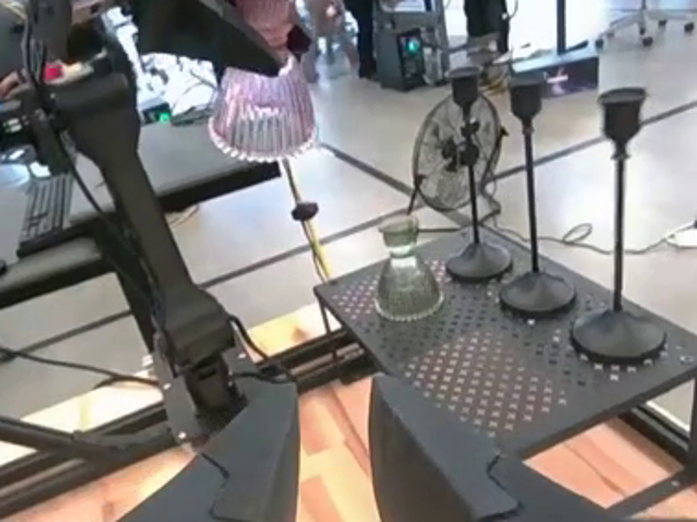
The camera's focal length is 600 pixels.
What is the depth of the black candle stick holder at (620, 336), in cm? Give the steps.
Real size ≈ 20.7 cm
Edges: (618, 89), (618, 362)
Apparent size = 362 - 89 = 273 px
Distance = focal length * real size / apparent size = 600 * 20.7 / 273 = 45.5 cm
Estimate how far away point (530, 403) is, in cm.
46.1
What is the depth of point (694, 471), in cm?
52.1
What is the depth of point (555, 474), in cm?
55.8
